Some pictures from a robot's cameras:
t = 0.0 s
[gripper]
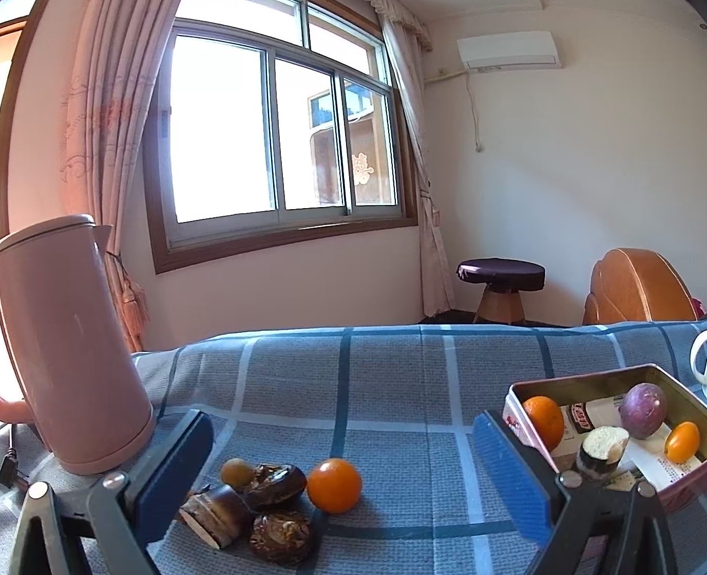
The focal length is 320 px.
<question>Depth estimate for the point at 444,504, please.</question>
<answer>16.6 cm.</answer>
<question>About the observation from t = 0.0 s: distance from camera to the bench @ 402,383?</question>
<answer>28.0 cm.</answer>
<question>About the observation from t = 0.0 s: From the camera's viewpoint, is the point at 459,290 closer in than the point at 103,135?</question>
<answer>No.</answer>
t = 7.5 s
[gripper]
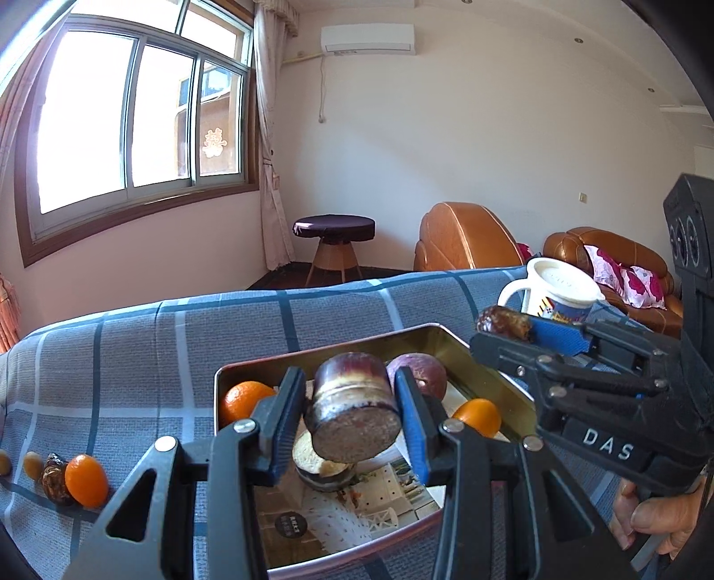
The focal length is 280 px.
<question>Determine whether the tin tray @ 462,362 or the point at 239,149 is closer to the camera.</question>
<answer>The tin tray @ 462,362.</answer>
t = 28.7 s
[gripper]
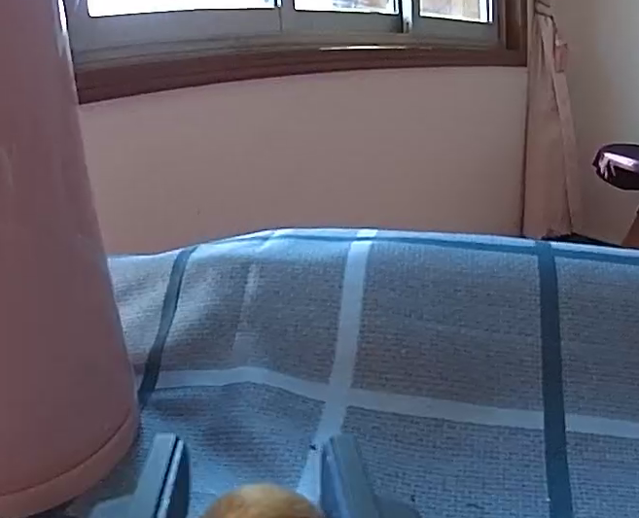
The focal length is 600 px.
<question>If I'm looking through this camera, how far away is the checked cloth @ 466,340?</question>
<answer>28.7 cm.</answer>
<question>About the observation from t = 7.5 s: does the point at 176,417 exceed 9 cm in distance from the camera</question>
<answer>Yes.</answer>
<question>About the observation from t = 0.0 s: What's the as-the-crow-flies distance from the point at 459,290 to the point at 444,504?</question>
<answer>242.9 cm.</answer>
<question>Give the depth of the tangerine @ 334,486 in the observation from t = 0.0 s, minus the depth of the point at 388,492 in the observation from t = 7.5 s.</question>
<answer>2.3 cm.</answer>
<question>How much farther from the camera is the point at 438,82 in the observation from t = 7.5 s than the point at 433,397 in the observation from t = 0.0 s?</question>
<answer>136.5 cm.</answer>
